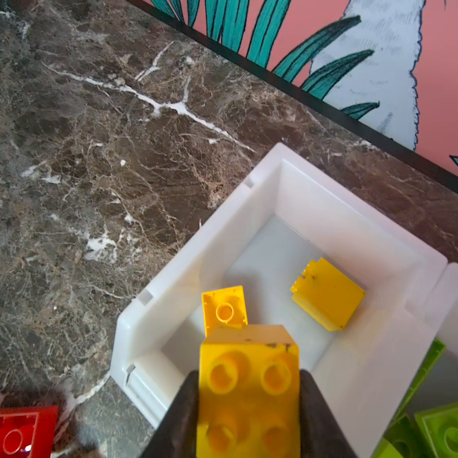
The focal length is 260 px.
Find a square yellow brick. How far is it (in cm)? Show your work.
Location: (224, 302)
Edge pixels: (203, 314), (245, 306)
Apparent span = √((245 − 203)² + (314 − 306)²) = 43 px
Physical span ≈ 3.1 cm
Depth = focal length × physical span / apparent span = 260 × 3.1 / 43 = 18.7 cm
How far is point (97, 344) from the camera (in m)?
0.210
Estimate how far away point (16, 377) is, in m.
0.203
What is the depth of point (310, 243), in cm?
22.6
